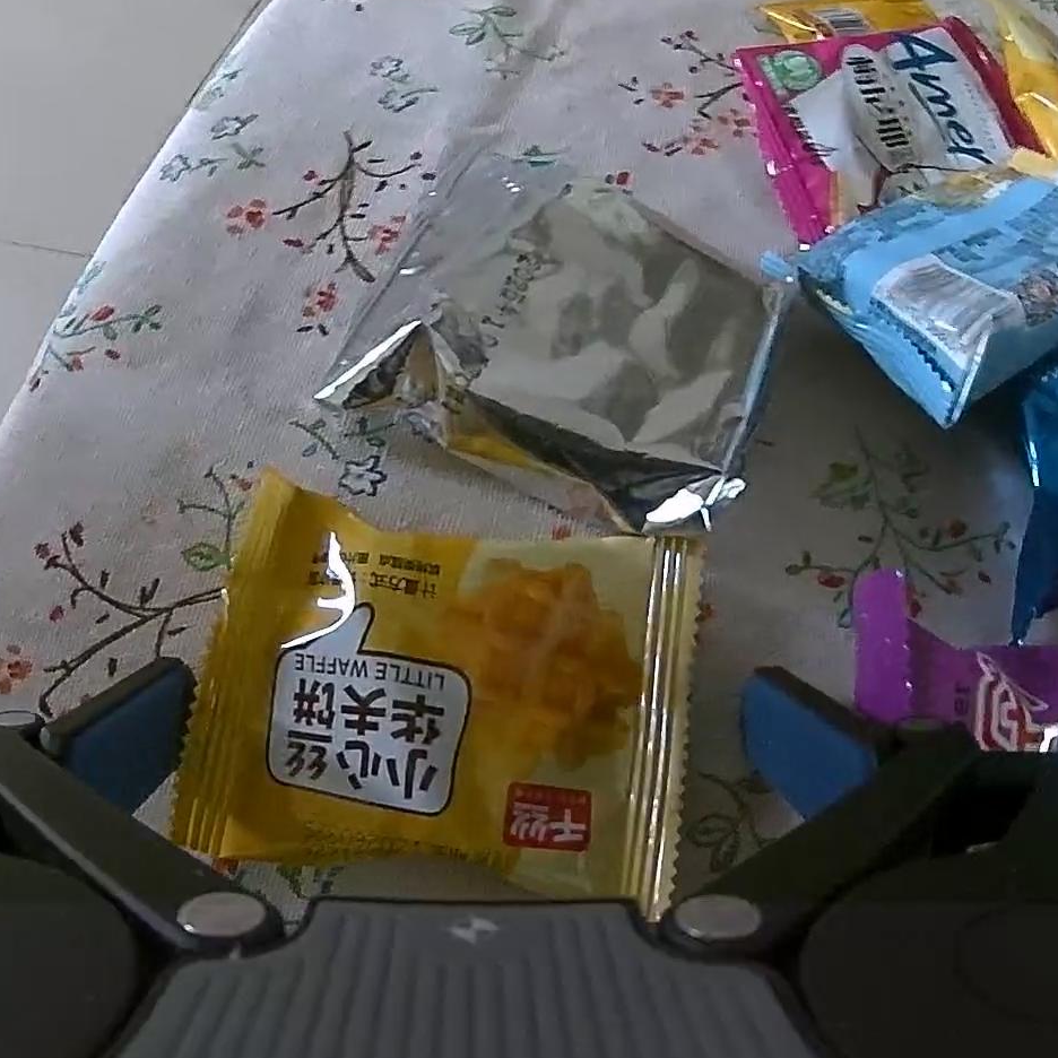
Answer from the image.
> If the silver foil pouch had been mistakenly moved to exactly where the light blue packet @ column 974, row 277 is, which way would it need to go back in the image, right or left?
left
> Picture this frame reflected across its horizontal center line. On which side of the light blue packet @ column 974, row 277, left or right, does the yellow waffle packet @ column 433, row 696 land?
left
